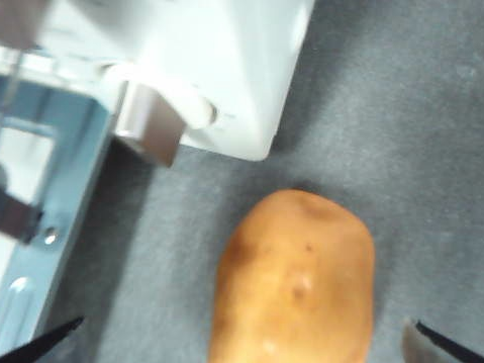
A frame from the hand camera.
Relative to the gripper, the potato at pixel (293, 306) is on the right.
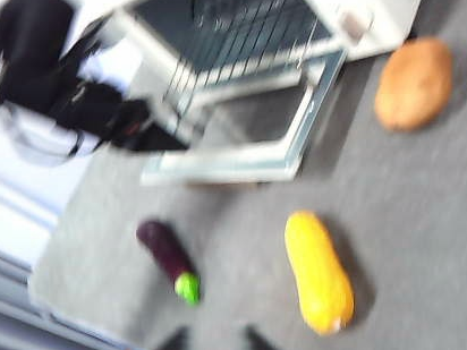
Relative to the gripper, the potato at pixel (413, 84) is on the right.
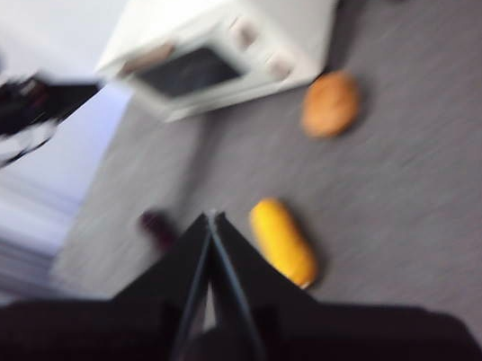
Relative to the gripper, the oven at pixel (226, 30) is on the right.
